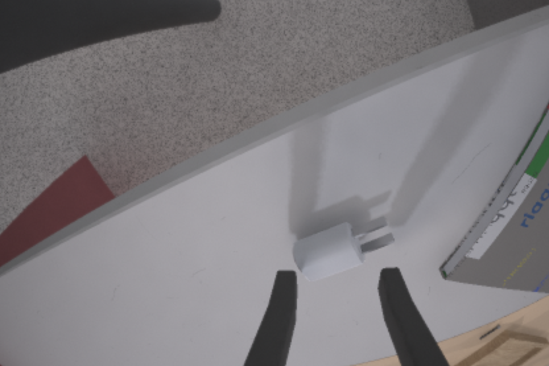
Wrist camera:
What distance along the pointing axis separates the jaws from the charger, in mm?
Answer: 6
Estimate how far from the lens the tray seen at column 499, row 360 is. Report lengths in mm.
Answer: 265
How far sideways must you move the gripper to be aligned with the tray, in mm? Count right as positive.
Answer: +204
For alignment with the charger, how should the TCP move across and up or down in its own frame, in mm? Use signs: + is right and up.
Answer: (-1, +17)
